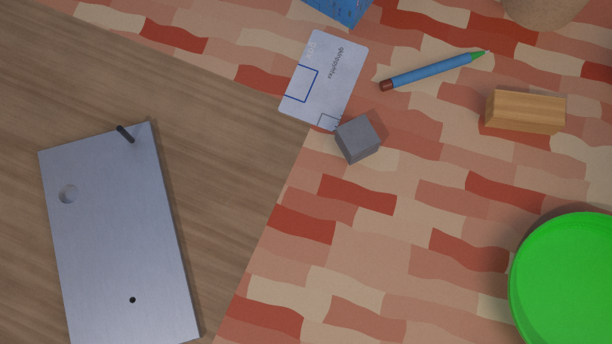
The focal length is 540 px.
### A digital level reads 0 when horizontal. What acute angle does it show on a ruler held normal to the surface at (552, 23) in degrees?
1°

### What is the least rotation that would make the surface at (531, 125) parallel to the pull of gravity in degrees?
1°

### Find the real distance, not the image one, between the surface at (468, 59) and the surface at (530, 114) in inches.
3 inches

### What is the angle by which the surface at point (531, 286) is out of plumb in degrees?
90°

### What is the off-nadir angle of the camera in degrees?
16°

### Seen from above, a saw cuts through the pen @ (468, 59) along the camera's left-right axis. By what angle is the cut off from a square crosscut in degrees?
74°

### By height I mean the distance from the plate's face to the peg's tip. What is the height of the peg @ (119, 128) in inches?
1 inch

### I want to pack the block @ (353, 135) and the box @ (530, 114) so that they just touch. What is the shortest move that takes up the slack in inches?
4 inches

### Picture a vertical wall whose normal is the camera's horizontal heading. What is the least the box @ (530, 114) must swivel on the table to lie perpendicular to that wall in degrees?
78°

